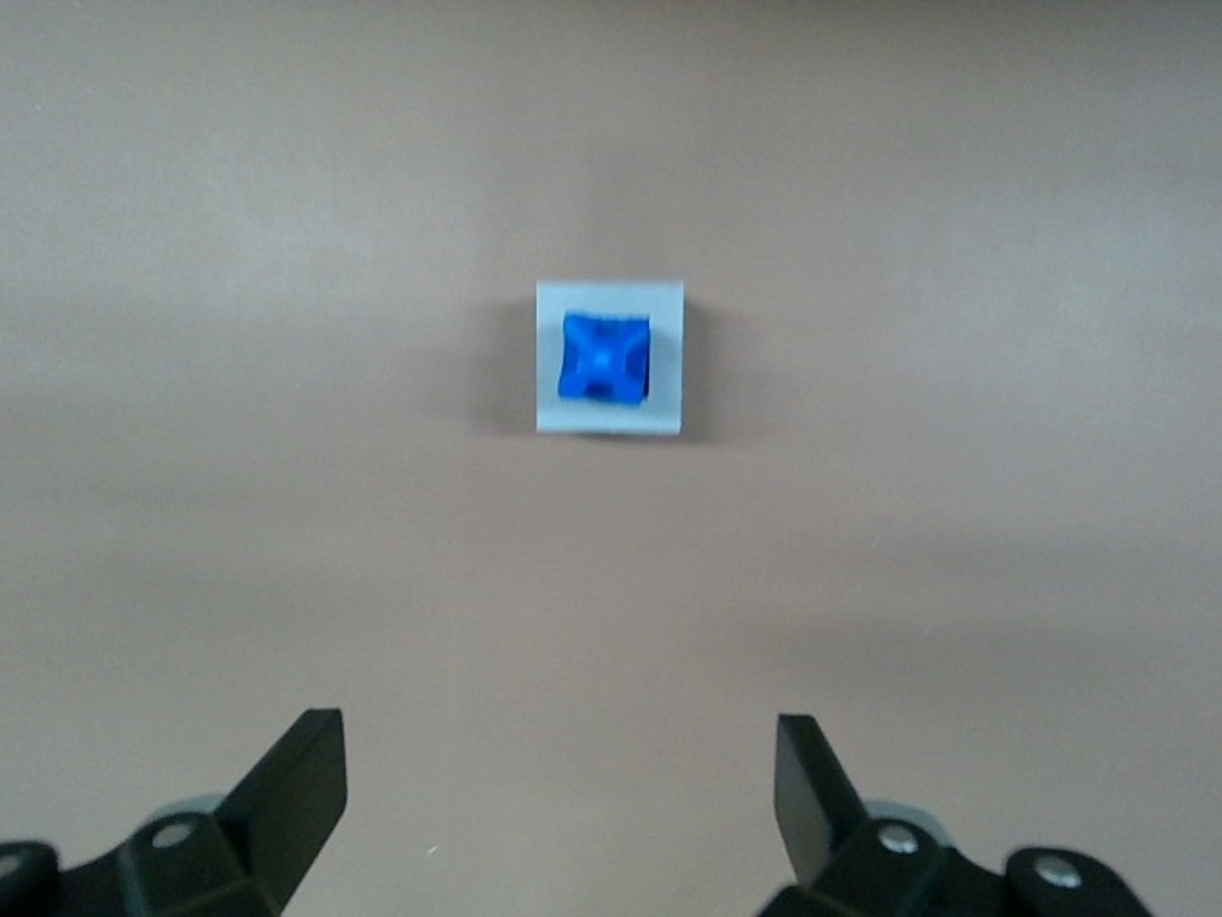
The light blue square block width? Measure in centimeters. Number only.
8.8
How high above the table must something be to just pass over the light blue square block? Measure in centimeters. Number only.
7.8
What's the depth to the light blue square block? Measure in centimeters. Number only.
44.7
